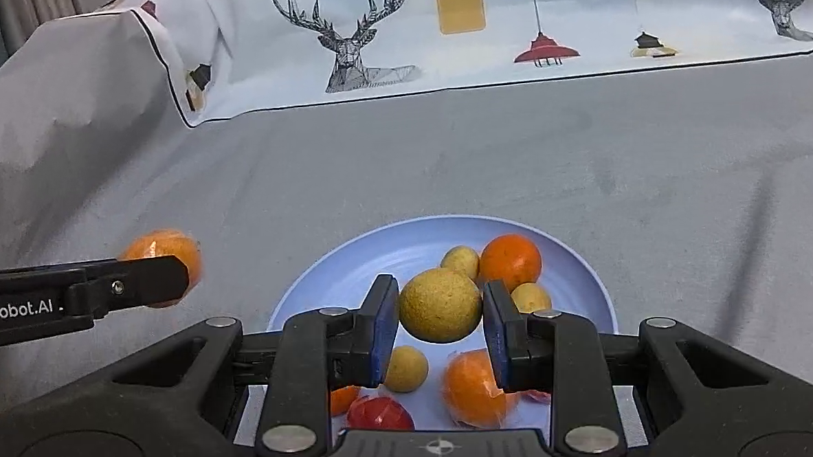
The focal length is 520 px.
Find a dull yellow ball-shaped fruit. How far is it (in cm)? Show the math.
Location: (440, 302)
Endpoints: (439, 267), (439, 343)
Apparent span = 343 - 267 = 76 px
Actual span ≈ 2.1 cm
Distance = focal length * actual span / apparent span = 520 * 2.1 / 76 = 14.4 cm
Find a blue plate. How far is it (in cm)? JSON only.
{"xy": [403, 249], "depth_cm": 35.3}
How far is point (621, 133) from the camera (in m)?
0.458
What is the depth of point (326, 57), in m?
0.680
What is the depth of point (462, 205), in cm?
40.8
